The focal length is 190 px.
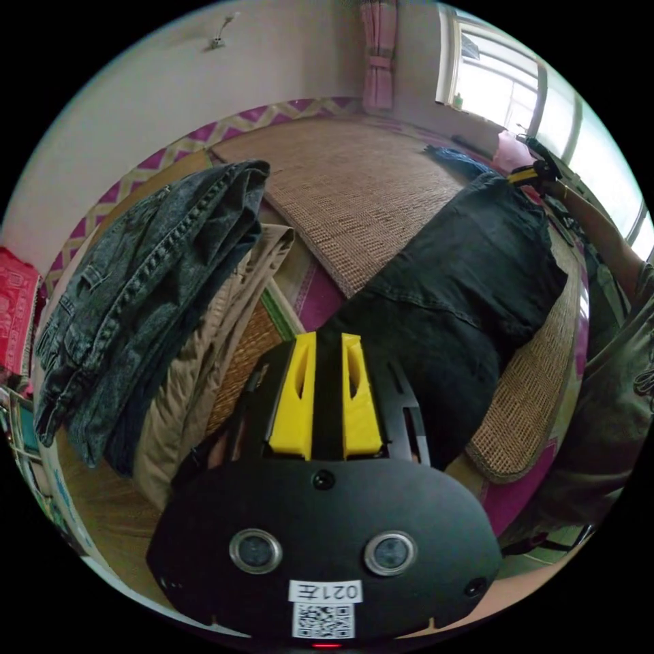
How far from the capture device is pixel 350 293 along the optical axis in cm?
29.2

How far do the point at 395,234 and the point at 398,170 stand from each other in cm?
38.9

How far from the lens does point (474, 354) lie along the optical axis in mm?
236

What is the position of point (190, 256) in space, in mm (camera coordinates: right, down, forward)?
(-159, -88, 174)

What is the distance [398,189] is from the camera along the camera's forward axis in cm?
42.8

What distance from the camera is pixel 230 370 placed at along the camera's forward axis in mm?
233

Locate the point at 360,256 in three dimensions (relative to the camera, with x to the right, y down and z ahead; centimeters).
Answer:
(5.2, -13.7, 32.2)

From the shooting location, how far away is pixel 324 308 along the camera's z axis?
11.68 inches

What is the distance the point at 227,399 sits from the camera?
220 millimetres

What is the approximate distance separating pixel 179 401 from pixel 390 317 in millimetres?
288

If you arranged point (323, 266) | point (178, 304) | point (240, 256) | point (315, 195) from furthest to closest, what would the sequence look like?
point (315, 195), point (323, 266), point (240, 256), point (178, 304)

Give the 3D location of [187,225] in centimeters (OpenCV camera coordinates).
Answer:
(-15.7, -11.9, 15.6)

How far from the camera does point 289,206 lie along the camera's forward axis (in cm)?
38.1

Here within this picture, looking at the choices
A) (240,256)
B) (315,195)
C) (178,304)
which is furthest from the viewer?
(315,195)

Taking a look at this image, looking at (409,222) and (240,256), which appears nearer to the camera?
(240,256)

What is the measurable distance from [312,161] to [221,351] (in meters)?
0.72

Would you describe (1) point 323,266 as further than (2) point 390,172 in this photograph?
No

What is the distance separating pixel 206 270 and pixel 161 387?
152 millimetres

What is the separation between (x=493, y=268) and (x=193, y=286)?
51.1 centimetres

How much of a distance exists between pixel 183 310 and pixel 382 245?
337 millimetres

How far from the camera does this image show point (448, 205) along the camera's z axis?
14.92 inches

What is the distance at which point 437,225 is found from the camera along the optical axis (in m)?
0.35

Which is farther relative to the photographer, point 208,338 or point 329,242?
point 329,242
